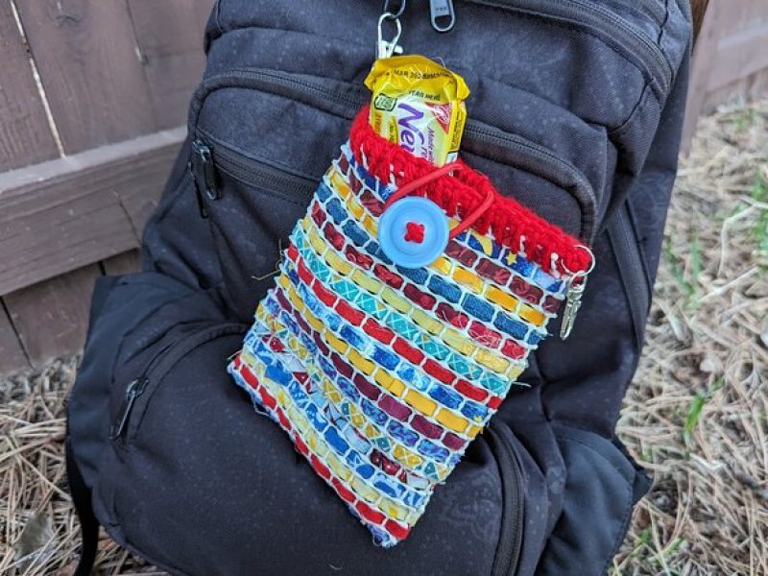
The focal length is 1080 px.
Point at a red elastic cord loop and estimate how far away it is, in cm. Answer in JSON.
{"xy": [435, 177], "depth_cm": 52.9}
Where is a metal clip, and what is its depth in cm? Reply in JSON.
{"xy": [575, 298], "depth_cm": 55.3}
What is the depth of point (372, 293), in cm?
55.5
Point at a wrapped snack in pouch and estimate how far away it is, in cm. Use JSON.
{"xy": [419, 106], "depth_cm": 53.7}
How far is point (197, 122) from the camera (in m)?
0.640
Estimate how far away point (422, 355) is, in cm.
54.9
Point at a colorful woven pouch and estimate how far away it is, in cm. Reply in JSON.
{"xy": [398, 328], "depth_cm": 55.1}
